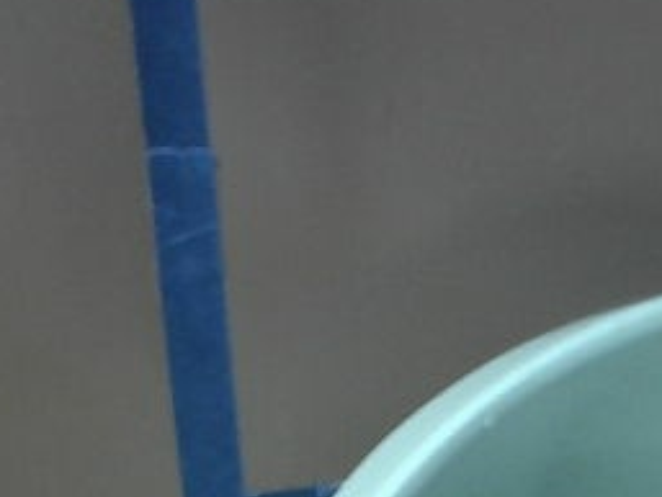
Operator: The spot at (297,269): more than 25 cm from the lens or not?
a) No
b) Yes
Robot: a)
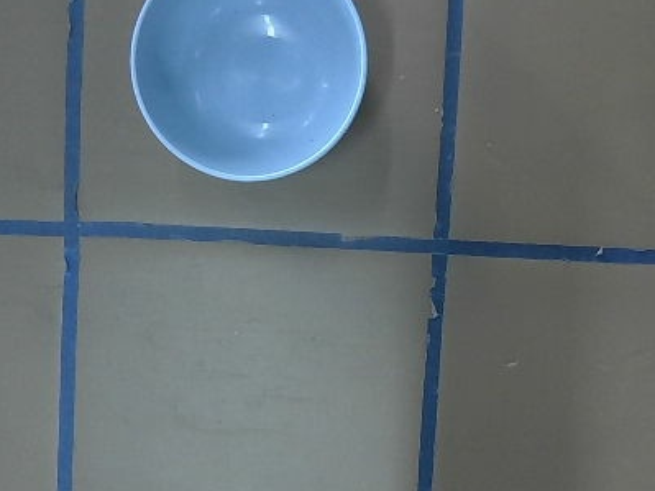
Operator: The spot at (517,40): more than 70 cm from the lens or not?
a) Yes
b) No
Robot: b)
